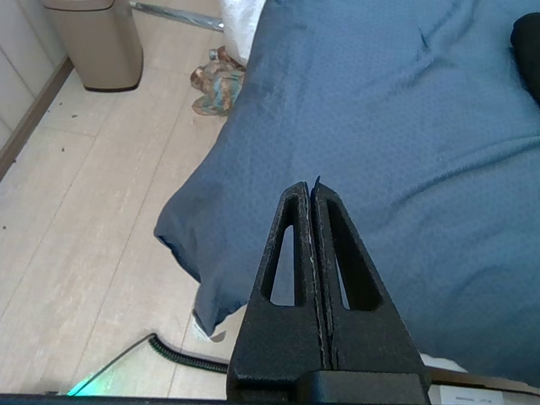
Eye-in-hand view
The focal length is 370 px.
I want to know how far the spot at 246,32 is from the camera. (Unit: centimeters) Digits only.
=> 108.7
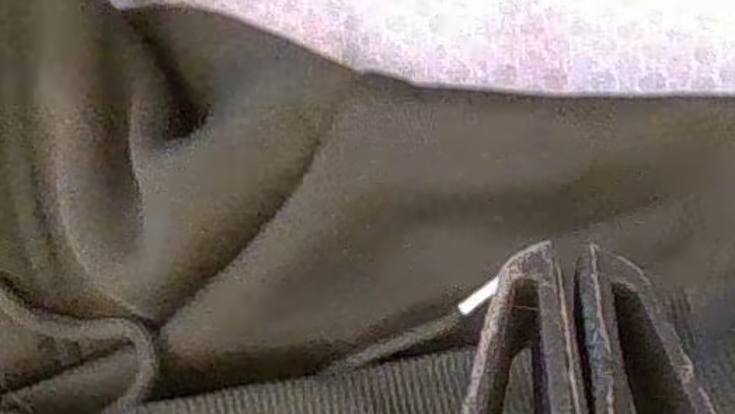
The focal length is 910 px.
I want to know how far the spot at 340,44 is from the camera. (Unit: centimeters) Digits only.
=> 26.0
